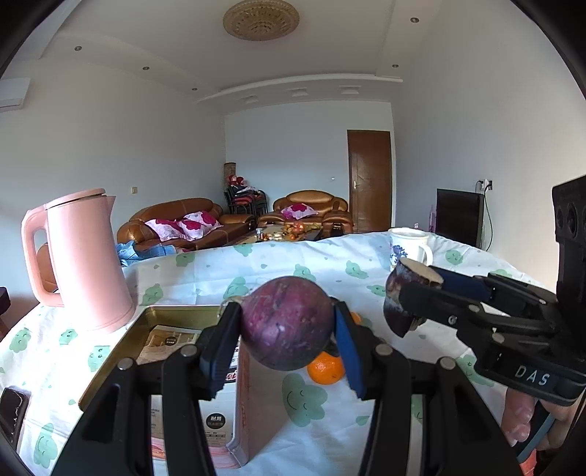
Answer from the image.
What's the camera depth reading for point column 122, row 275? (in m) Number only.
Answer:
0.32
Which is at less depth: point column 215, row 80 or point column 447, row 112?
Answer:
point column 447, row 112
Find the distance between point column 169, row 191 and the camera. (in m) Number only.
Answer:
2.99
